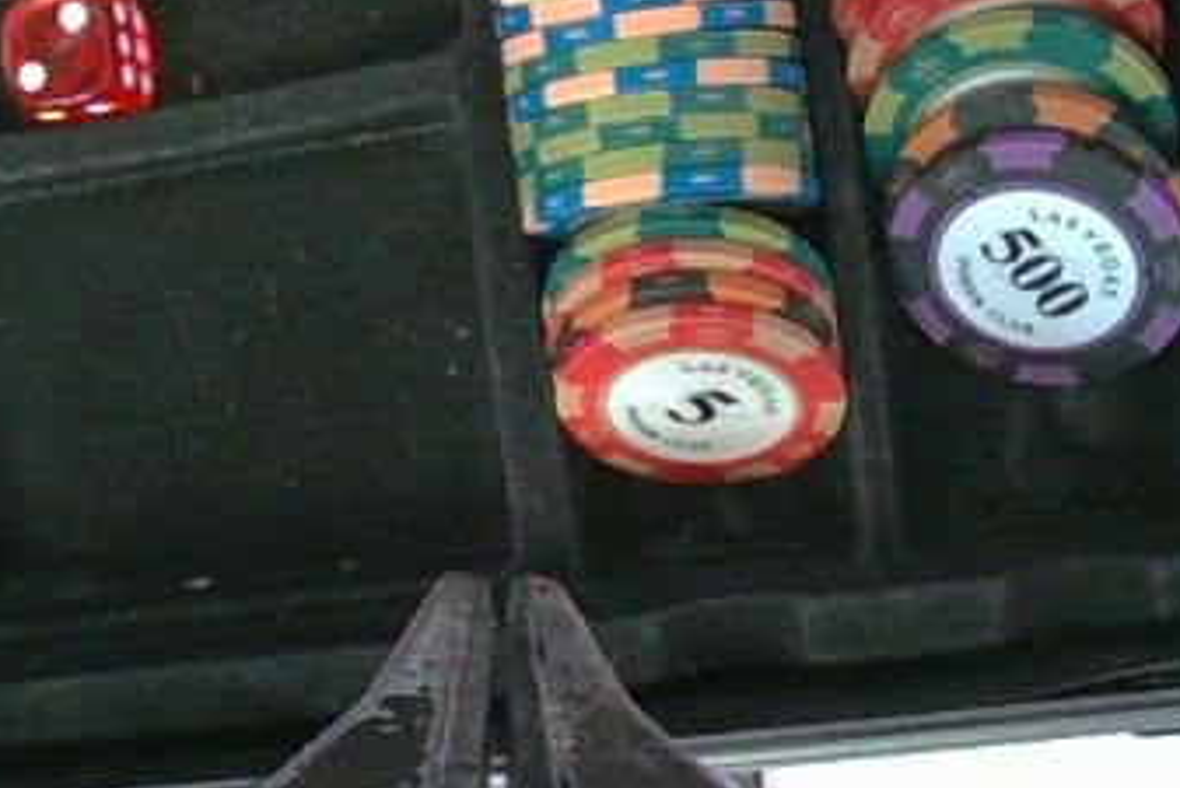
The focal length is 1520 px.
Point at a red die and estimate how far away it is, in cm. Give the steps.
Position in the image: (82, 61)
Edge pixels: (5, 60), (151, 42)
Size in the image = √((151 - 5)² + (60 - 42)²) = 147 px
True size ≈ 2.1 cm
Depth = focal length × true size / size in the image = 1520 × 2.1 / 147 = 21.7 cm
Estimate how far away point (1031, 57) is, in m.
0.185
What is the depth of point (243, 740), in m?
0.205
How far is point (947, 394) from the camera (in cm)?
20.9
